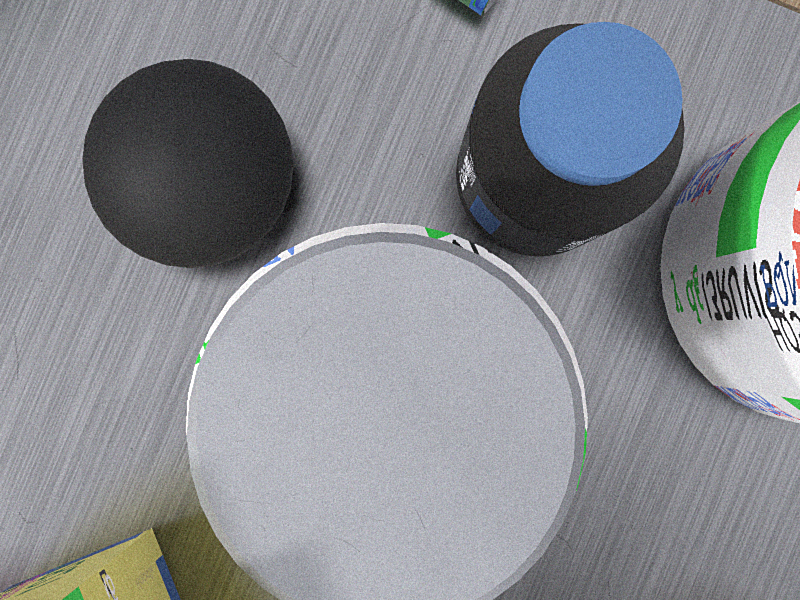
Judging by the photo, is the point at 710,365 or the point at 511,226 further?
the point at 710,365

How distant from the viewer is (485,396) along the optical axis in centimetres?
22.9

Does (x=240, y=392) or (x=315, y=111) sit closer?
(x=240, y=392)

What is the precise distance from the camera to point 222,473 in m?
0.229

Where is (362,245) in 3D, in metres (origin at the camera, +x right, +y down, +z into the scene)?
(-0.007, -0.010, 0.230)

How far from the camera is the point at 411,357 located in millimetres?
229

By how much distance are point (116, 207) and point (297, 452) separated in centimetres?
11.1

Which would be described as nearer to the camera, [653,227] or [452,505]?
[452,505]

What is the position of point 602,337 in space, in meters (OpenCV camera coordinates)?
(0.057, 0.010, 0.359)

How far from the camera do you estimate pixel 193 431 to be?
0.753ft

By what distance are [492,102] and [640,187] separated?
0.118 ft

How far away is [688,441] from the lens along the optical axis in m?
0.358

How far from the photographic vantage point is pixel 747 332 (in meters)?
0.279

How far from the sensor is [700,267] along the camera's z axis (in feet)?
1.007

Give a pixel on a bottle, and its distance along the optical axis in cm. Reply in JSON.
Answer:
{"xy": [570, 137], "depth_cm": 24.5}

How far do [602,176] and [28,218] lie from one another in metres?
0.183

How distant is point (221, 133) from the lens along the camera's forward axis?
12.16 inches
